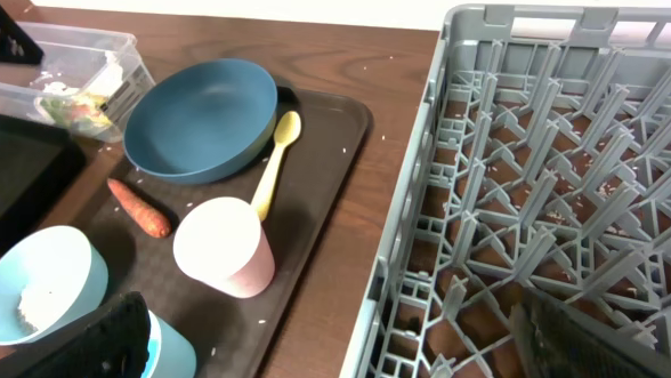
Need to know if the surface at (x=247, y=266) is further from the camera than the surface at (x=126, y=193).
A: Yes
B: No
B
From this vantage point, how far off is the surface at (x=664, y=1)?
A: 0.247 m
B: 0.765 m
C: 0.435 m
C
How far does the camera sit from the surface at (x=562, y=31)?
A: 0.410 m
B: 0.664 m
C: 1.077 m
A
